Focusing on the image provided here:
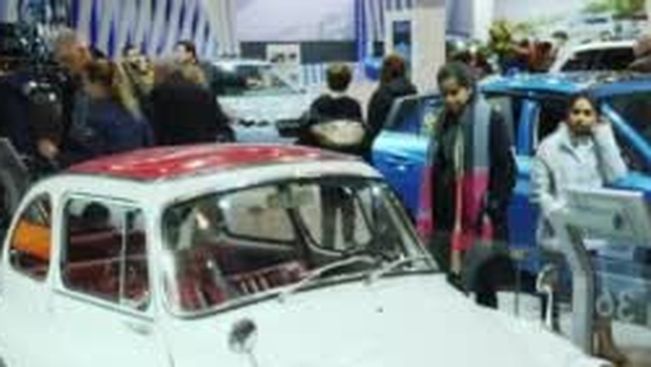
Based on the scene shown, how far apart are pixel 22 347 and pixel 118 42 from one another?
10938mm

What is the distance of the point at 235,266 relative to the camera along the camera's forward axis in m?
3.73

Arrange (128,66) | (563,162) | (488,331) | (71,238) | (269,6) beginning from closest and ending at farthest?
(488,331)
(71,238)
(563,162)
(128,66)
(269,6)

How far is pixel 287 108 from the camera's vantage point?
1441 cm

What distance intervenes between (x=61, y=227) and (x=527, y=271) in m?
2.03

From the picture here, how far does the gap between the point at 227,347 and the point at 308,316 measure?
31cm

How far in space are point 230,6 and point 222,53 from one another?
29.7 inches

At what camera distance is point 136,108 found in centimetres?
707

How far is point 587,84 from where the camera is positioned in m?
6.73

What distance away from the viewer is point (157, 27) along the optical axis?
15.4 meters

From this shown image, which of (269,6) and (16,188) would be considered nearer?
(16,188)

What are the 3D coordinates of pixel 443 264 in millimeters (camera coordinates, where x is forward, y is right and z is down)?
(4939, 524, 359)

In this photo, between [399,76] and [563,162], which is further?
[399,76]

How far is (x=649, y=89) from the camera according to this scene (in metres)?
6.70

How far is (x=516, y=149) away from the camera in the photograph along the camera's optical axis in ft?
22.1

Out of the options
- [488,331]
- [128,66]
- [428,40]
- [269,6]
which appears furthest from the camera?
[269,6]

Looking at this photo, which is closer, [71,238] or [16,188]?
[71,238]

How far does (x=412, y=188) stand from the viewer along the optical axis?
24.3 ft

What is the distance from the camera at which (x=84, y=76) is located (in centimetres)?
701

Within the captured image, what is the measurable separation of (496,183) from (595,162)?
516 mm

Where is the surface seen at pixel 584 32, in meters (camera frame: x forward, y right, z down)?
(24.09, 5.49, -3.18)

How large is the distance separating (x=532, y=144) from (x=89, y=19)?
345 inches

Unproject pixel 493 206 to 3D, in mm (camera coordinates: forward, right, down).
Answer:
(5733, 859, 123)
